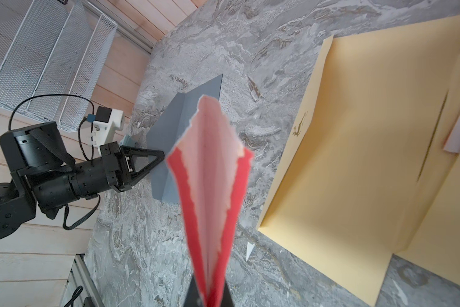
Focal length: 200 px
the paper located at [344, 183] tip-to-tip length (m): 0.222
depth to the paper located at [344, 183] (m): 0.186
